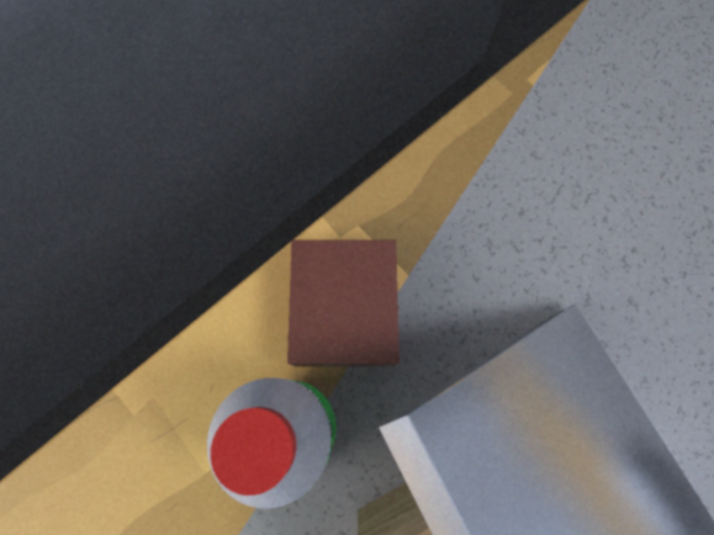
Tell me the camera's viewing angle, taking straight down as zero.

~14°

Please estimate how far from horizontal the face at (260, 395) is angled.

~60°

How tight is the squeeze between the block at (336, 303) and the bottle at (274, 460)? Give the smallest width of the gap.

~0.9 cm

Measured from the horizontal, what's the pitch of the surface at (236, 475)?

~0°

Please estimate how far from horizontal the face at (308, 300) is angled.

~0°

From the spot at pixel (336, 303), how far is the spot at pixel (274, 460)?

~11.3 cm

